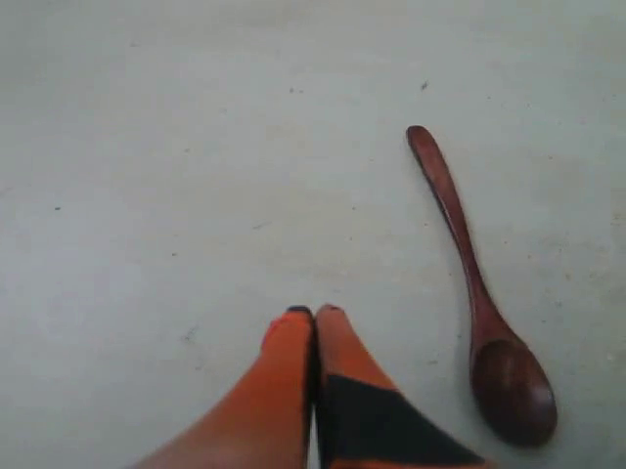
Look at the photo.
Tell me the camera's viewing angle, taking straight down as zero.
17 degrees
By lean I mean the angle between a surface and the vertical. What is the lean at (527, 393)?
78 degrees
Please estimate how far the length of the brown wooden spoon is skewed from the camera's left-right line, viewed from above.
71 degrees
